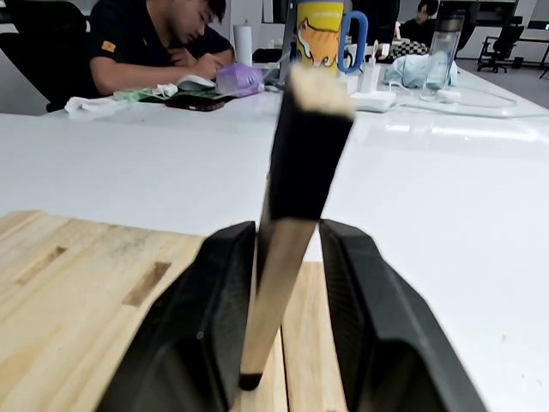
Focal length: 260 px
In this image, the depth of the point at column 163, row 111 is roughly 63.5 centimetres.
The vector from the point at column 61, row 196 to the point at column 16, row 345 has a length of 21.9 centimetres.
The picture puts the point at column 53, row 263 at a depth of 17.7 centimetres.
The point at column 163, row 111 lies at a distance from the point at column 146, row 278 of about 58.3 centimetres.
